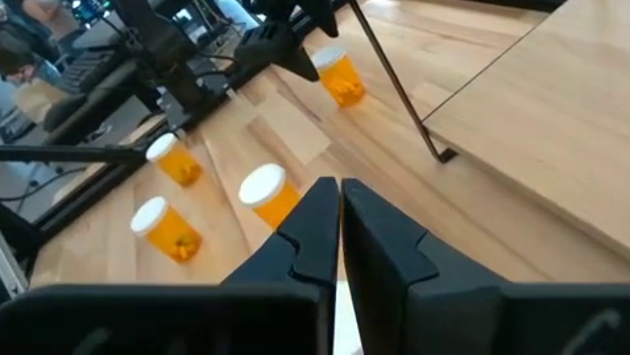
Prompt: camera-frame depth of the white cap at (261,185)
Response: ~37.1 cm

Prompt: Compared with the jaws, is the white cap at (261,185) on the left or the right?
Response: Left

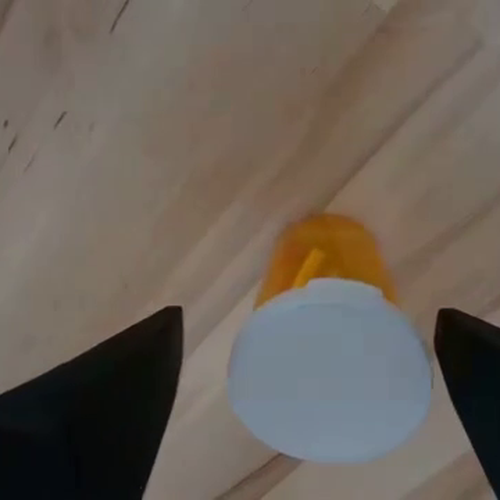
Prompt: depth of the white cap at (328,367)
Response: ~9.2 cm

